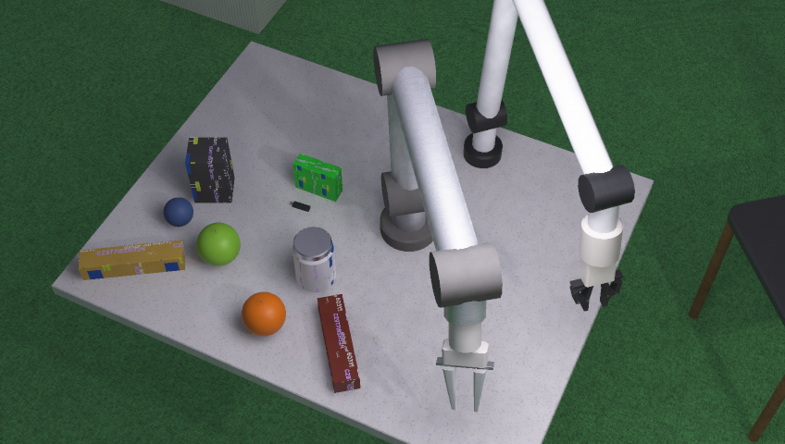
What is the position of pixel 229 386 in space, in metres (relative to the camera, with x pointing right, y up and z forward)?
(-0.432, -0.434, 2.767)

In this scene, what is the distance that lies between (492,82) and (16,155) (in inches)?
74.97

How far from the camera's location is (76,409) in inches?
107.32

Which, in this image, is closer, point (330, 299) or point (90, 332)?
point (330, 299)

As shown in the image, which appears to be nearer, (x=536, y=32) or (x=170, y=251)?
(x=536, y=32)

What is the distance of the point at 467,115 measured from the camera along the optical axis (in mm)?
2041

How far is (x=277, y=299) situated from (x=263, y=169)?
361 millimetres

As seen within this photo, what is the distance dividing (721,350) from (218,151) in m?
1.57

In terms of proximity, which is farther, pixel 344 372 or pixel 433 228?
pixel 344 372

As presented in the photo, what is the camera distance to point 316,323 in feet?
6.18

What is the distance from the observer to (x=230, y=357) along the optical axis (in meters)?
1.84

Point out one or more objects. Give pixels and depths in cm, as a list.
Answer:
- box (210, 169): 197.1 cm

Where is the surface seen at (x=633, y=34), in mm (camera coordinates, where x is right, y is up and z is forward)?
(827, 643, 3590)

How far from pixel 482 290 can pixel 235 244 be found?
1.941ft

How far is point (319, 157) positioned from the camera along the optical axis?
212.4cm

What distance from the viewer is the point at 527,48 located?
11.640 feet

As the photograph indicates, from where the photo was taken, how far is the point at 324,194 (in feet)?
6.73

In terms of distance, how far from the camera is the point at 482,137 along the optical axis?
2053 millimetres
